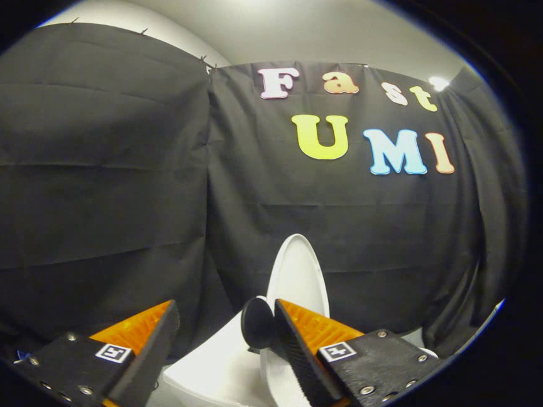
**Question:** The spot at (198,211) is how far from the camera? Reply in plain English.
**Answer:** It's about 93.9 cm away.

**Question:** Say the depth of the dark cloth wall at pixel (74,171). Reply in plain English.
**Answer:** Its depth is about 41.7 cm.

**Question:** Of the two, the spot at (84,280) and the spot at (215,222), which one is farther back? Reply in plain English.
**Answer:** The spot at (215,222) lies farther out.

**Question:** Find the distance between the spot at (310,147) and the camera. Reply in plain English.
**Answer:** Maybe 104.6 cm.

